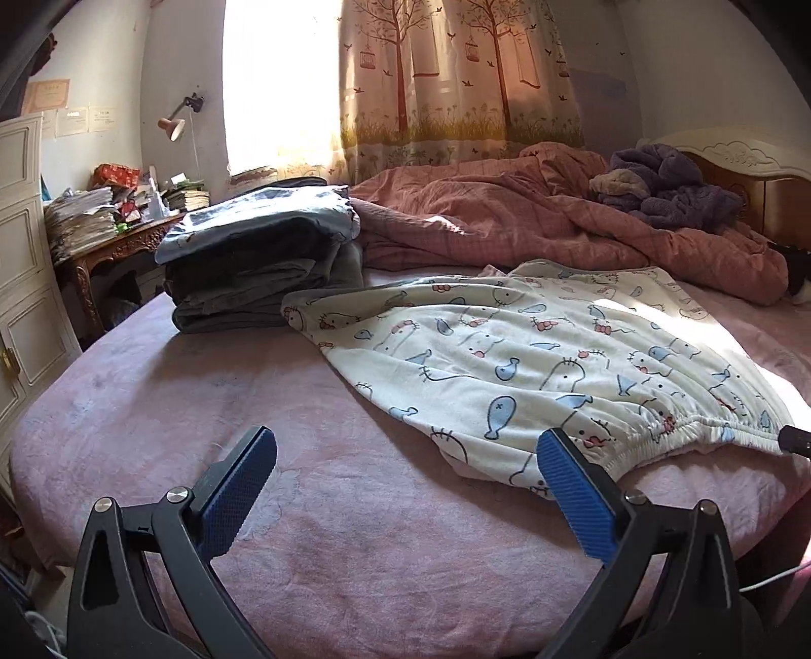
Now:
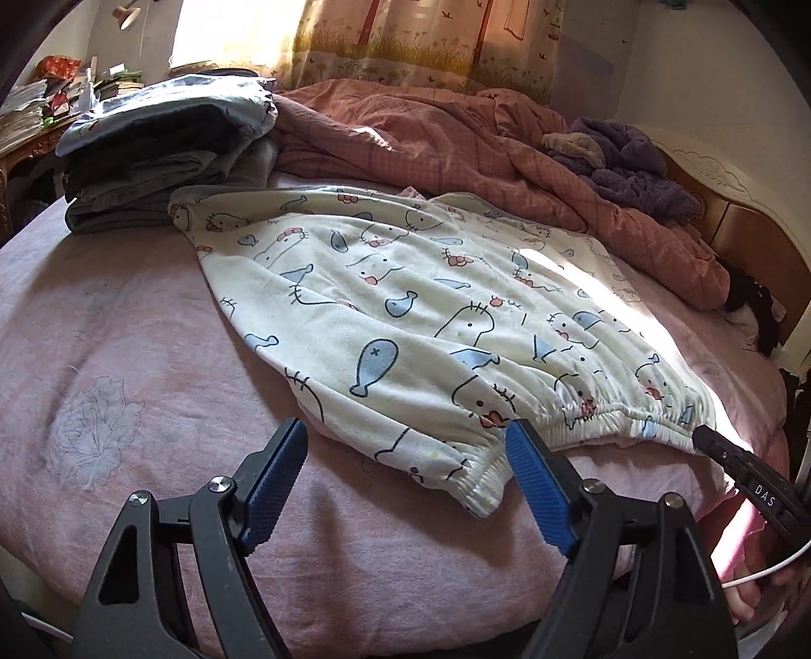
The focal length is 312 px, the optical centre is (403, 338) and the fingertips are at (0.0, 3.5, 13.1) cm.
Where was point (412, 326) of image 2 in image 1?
[521, 385]
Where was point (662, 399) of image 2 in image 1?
[736, 410]
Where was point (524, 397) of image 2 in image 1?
[615, 423]
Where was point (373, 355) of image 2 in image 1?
[498, 409]
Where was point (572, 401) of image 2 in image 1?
[655, 420]
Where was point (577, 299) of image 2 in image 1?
[650, 335]
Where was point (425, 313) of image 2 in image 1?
[528, 373]
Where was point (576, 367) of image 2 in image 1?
[655, 394]
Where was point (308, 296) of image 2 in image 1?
[437, 374]
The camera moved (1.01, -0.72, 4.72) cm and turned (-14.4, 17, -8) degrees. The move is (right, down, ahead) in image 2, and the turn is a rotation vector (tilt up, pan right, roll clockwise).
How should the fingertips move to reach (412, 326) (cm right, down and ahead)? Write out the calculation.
Match in image 1: (521, 385)
Lens distortion: too large to triangulate
Estimated depth ≈ 19.1 cm
Right of the camera = (x − centre x) × depth / focal length = (412 − 403) × 19.1 / 312 = 0.6 cm
Down from the camera = (y − centre y) × depth / focal length = (326 − 338) × 19.1 / 312 = -0.7 cm
From the fingertips = (right, down, depth) − fingertips = (0.6, -0.7, 19.1) − (0.0, 3.5, 13.1) = (0.6, -4.2, 6.0) cm
Would the fingertips close on that exact spot? no
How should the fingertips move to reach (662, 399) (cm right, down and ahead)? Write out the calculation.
Match in image 1: (736, 410)
Lens distortion: too large to triangulate
Estimated depth ≈ 17.2 cm
Right of the camera ≈ 19.6 cm
Down from the camera ≈ 4.6 cm
From the fingertips = (right, down, depth) − fingertips = (19.6, 4.6, 17.2) − (0.0, 3.5, 13.1) = (19.6, 1.1, 4.1) cm
Would the fingertips close on that exact spot? no
